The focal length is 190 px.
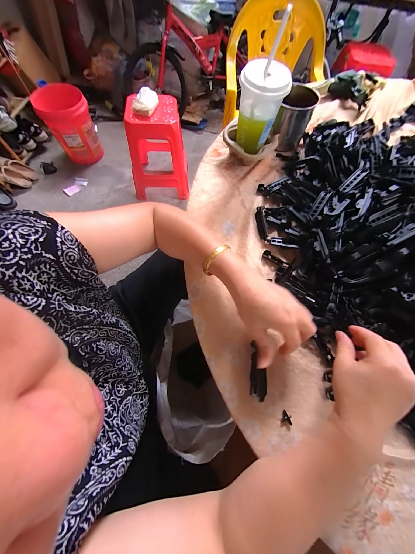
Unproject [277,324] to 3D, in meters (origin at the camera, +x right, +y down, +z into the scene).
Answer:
(0.085, 0.057, 0.234)

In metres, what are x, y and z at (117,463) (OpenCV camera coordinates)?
(-0.104, 0.216, 0.222)

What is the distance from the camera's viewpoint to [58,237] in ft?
0.672

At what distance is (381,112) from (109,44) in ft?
5.582

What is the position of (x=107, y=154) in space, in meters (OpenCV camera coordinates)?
(-0.759, -0.928, 1.450)

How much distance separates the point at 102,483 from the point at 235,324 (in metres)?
0.234

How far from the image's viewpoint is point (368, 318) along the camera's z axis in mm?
286

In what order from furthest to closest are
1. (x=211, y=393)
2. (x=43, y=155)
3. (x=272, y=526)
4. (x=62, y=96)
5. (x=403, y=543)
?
(x=43, y=155)
(x=62, y=96)
(x=211, y=393)
(x=403, y=543)
(x=272, y=526)

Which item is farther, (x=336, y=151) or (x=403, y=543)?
(x=336, y=151)

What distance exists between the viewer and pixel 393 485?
0.239 metres

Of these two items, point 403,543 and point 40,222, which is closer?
point 40,222

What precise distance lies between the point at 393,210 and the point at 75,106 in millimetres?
1520

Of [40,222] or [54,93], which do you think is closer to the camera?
[40,222]

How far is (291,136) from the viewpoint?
0.429 metres

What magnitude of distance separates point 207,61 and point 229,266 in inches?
77.73

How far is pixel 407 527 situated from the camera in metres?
0.224

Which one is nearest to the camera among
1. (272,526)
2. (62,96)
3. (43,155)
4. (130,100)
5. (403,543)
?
(272,526)

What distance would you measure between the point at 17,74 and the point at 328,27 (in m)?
1.719

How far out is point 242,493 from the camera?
9.00 inches

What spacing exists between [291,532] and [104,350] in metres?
0.287

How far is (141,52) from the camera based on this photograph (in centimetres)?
132.6

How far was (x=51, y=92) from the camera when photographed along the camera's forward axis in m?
1.088

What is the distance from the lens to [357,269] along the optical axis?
29.9 centimetres
